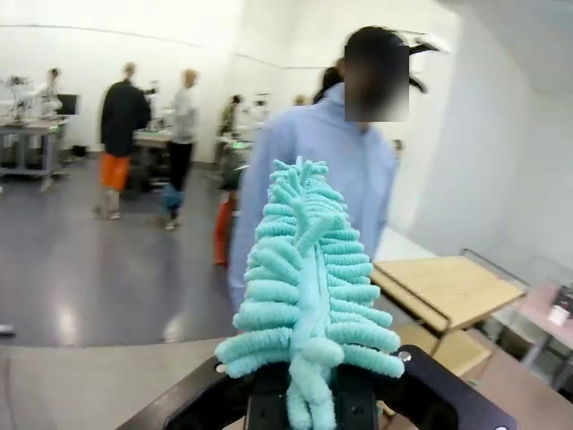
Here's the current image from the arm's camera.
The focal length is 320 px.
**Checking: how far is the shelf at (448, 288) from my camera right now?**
roughly 50.7 centimeters

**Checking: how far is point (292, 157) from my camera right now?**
roughly 73.4 centimeters

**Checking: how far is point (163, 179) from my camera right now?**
roughly 428.0 centimeters

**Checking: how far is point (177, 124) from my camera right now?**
roughly 293.6 centimeters

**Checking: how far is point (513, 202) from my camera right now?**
roughly 295.3 centimeters

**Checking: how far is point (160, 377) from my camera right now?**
roughly 151.5 centimeters

